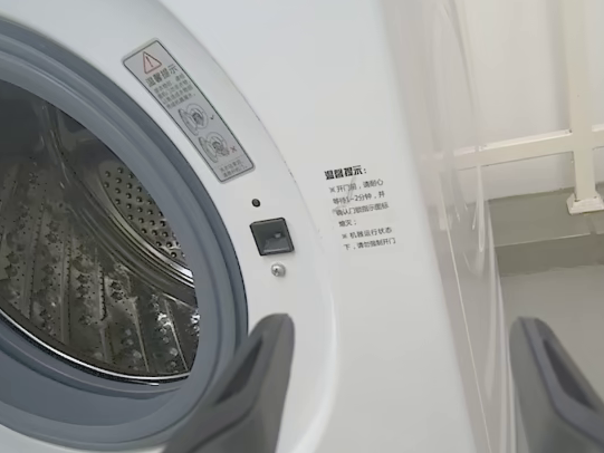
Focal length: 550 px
* **shallower of pixel column 63, row 96 and pixel column 80, row 429:** pixel column 63, row 96
* **depth separation pixel column 227, row 268 to pixel column 7, row 424:** 12.9 cm
* **distant one of pixel column 383, row 6, pixel column 528, row 52:** pixel column 528, row 52
* **Euclidean pixel column 7, row 424–pixel column 114, row 55:** 33.3 cm
* **pixel column 80, row 429 distance from pixel column 383, row 6:** 39.6 cm
* **range to pixel column 114, row 55:** 29.7 cm
